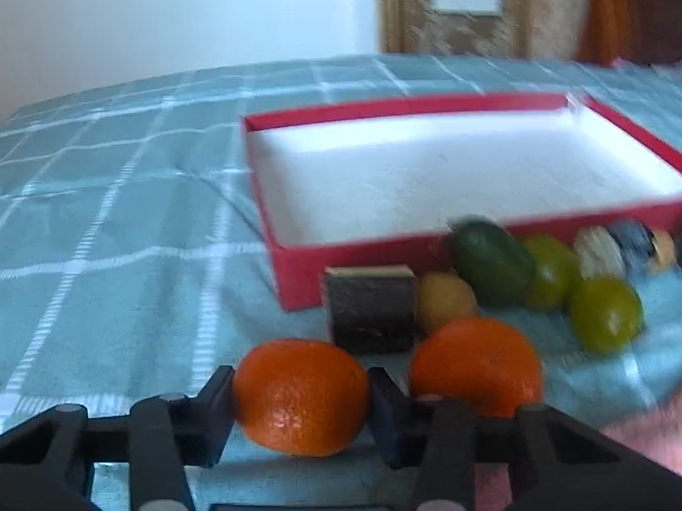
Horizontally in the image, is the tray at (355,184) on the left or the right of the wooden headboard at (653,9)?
left

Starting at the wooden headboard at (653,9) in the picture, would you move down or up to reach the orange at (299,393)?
down

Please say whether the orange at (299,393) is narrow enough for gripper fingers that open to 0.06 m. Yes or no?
yes

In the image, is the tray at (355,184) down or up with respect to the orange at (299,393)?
up

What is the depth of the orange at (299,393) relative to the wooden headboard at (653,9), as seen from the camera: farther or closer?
closer

